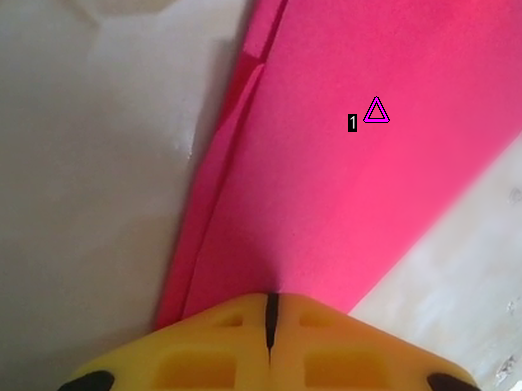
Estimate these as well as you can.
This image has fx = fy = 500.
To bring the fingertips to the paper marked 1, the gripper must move 20 mm right, 36 mm up and 16 mm forward.
